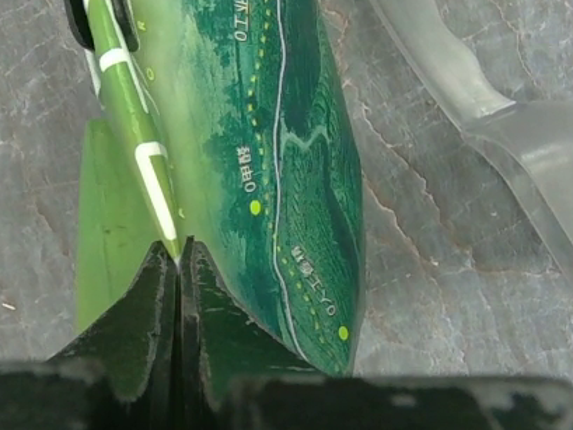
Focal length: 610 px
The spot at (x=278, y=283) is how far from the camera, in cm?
19.2 cm.

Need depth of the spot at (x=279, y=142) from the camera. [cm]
19.9 cm.

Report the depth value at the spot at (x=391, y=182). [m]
0.321 m.

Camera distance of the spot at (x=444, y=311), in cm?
32.7 cm.

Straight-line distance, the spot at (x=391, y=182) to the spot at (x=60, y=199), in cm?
19.6 cm.

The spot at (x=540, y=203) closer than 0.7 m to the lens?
Yes.

